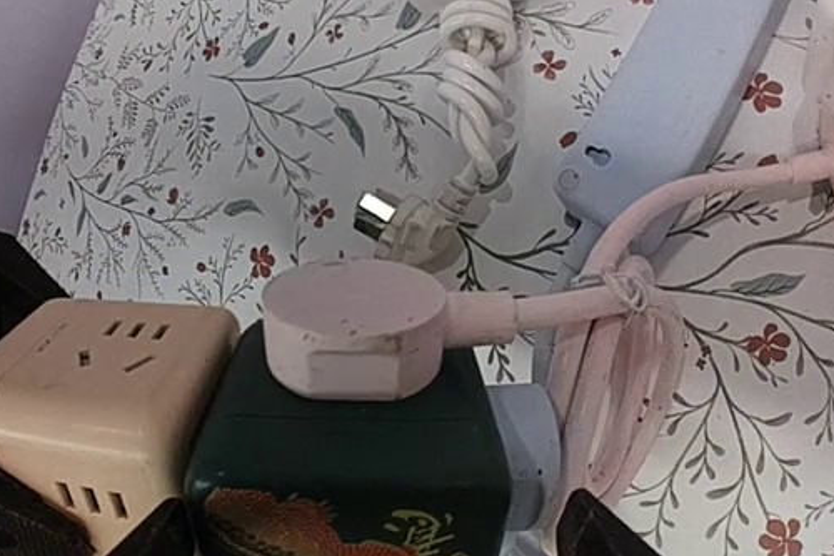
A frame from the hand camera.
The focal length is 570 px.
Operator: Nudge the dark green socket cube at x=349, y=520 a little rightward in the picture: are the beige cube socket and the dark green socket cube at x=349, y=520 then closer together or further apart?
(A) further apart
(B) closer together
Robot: A
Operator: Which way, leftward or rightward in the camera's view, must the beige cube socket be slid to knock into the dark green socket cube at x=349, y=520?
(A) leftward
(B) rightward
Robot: B
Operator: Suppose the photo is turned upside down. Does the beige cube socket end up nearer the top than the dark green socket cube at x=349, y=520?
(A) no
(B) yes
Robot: A
